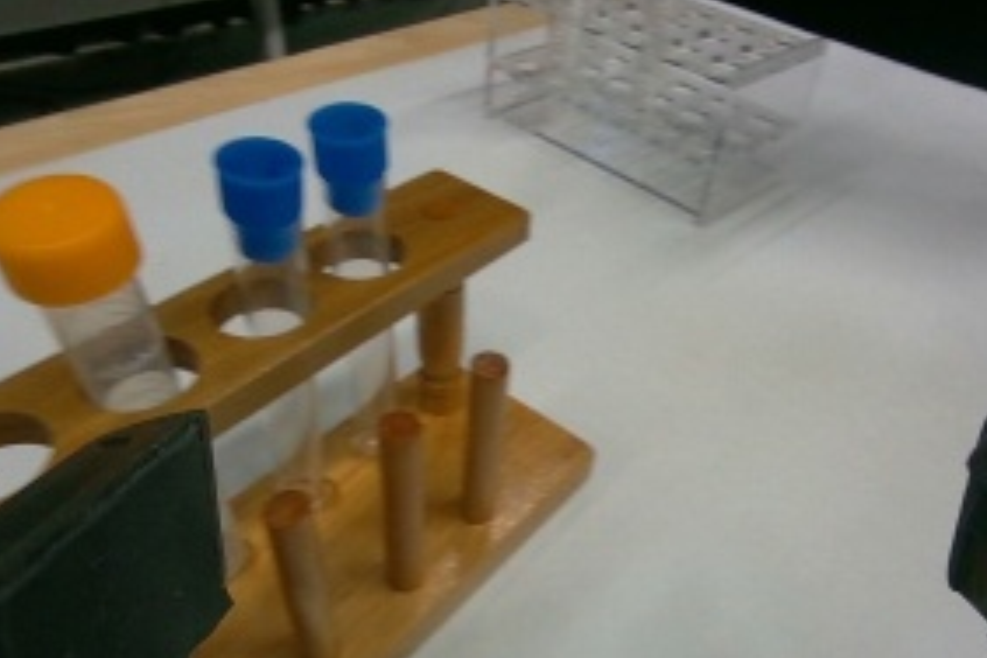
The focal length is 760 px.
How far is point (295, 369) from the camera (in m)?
0.160
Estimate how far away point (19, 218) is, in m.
0.115
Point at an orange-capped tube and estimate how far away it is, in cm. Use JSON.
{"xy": [57, 229], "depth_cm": 11.4}
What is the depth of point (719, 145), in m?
0.341
